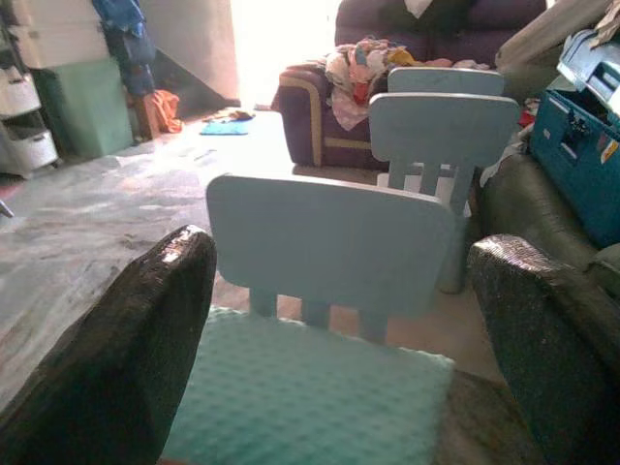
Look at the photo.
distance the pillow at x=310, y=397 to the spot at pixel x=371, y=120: 76.1cm
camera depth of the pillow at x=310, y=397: 47.2cm
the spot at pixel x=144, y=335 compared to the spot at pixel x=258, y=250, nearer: The spot at pixel x=144, y=335
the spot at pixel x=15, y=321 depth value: 122.8cm
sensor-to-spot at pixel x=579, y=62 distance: 95.1cm
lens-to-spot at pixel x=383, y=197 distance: 54.5cm
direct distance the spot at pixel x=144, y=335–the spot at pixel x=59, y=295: 152.5cm
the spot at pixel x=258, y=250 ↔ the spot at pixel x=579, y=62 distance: 91.4cm
